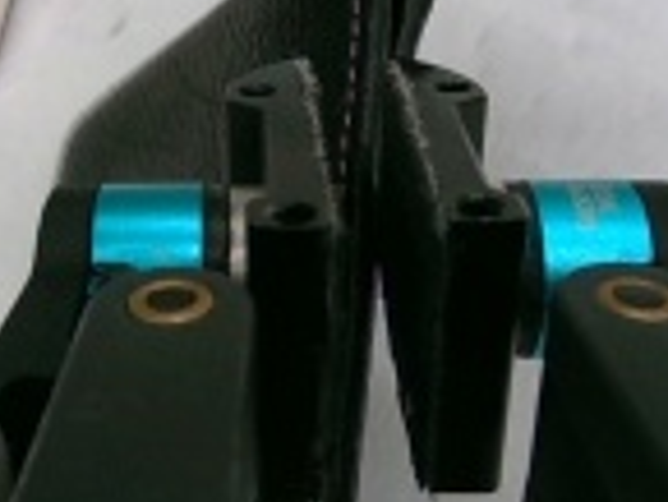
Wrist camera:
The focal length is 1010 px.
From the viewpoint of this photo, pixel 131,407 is 6 cm away.
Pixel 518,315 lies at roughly 9 cm from the camera.
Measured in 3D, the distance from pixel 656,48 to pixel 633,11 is 1 cm.
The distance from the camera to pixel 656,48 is 18 cm.
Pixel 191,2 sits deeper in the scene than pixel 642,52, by 3 cm.
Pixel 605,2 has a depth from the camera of 19 cm.
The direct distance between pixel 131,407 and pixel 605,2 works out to 15 cm.
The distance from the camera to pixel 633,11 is 19 cm.
